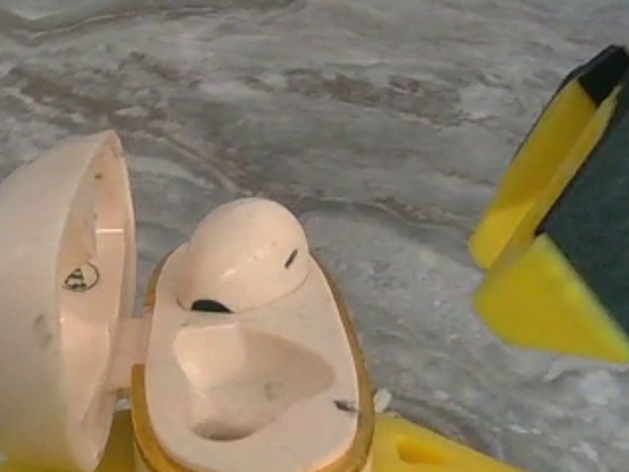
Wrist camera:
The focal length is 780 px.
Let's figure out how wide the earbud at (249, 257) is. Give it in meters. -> 0.015
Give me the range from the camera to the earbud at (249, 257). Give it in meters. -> 0.088
